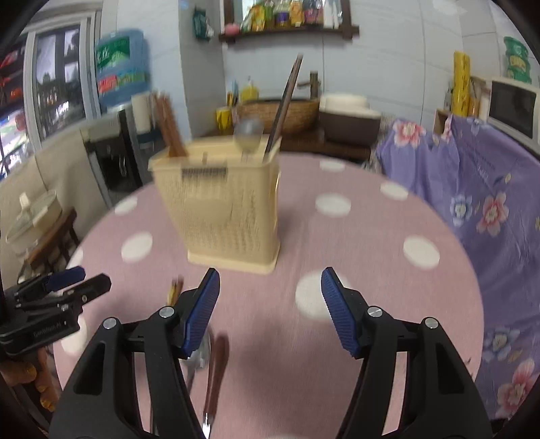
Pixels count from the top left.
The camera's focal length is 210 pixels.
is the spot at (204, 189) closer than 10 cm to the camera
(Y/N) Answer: N
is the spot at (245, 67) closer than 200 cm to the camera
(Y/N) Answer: Y
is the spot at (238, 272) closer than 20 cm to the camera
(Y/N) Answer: N
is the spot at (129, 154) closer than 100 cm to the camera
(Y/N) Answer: Y
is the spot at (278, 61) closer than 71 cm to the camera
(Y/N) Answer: N
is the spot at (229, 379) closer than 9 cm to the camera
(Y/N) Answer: N
